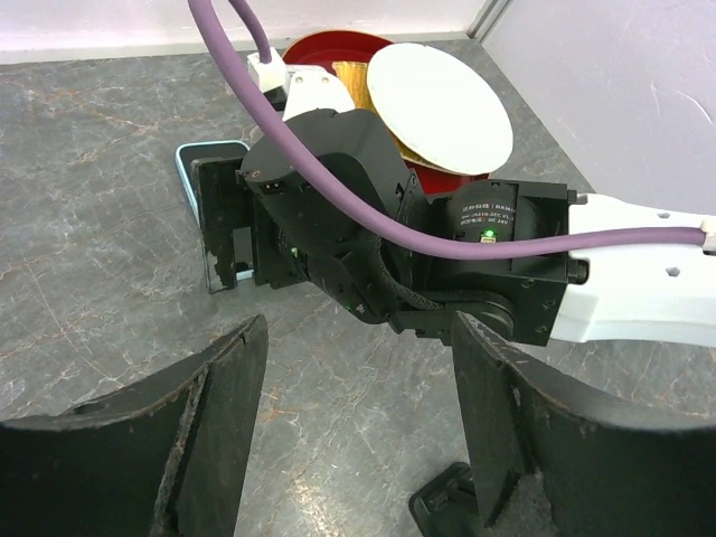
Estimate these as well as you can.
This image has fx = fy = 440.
closest to lens, point (171, 452) or point (386, 366) = point (171, 452)
farther one between point (571, 307) and point (8, 385) = point (8, 385)
camera-to-point (405, 283) distance (millimeters) = 227
distance point (171, 452) to point (8, 385) (millimeters) = 315
distance camera to point (581, 505) (millimeters) = 64
real distance point (518, 503) to point (386, 366) (millimeters) = 339
estimated depth of point (518, 503) (millimeters) = 87
